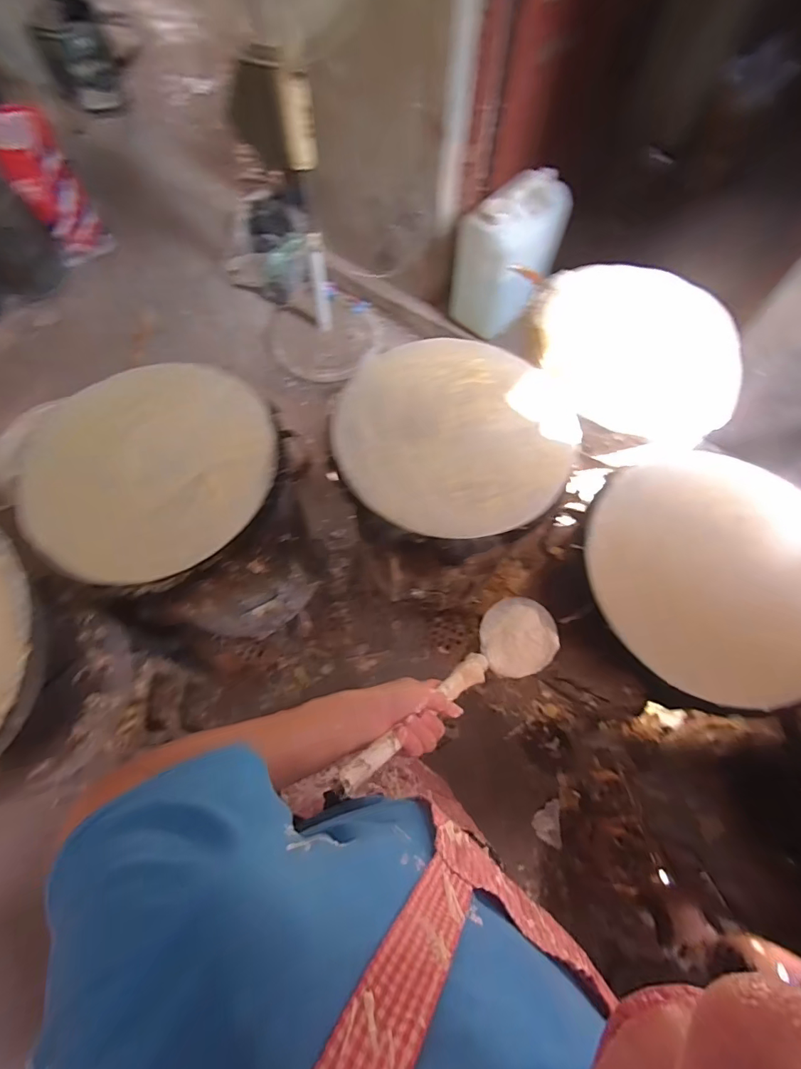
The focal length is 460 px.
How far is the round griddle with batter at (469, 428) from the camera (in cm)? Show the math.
Edges: (330, 439), (580, 439)
Actual size ≈ 40.8 cm
Size in the image = 580 - 330 = 250 px
Distance = focal length × actual size / size in the image = 460 × 40.8 / 250 = 75.1 cm
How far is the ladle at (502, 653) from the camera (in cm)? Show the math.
Edges: (330, 791), (559, 637)
Actual size ≈ 30.6 cm
Size in the image = √((559 - 330)² + (791 - 637)²) = 276 px
Distance = focal length × actual size / size in the image = 460 × 30.6 / 276 = 51.0 cm
